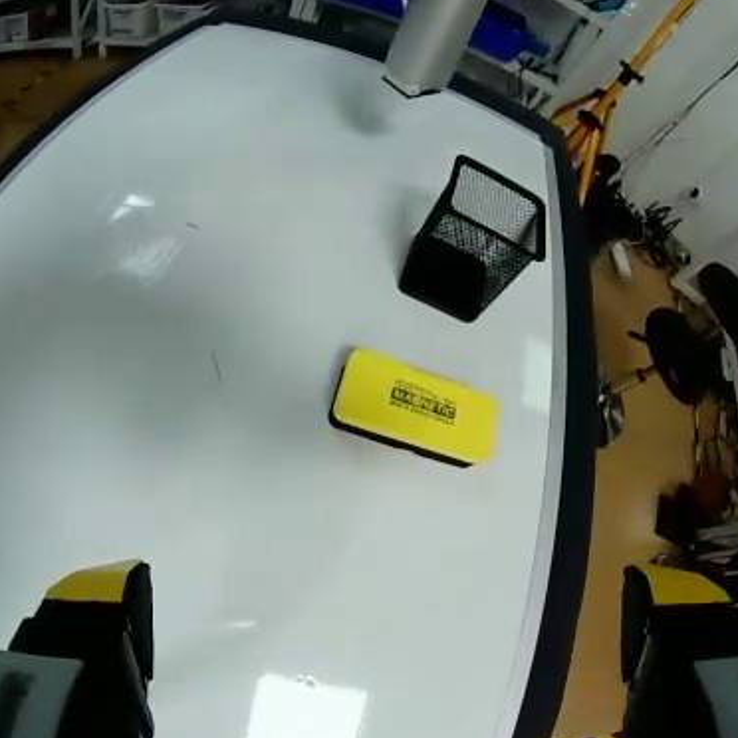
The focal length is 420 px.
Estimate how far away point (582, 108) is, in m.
1.537
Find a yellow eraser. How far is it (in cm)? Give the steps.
Location: (391, 401)
Endpoints: (340, 384), (495, 436)
Size in the image = √((495 - 340)² + (436 - 384)²) = 163 px
True size ≈ 11.0 cm
Depth = focal length · true size / size in the image = 420 · 11.0 / 163 = 28.3 cm
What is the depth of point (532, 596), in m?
0.274
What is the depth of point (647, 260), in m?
2.114
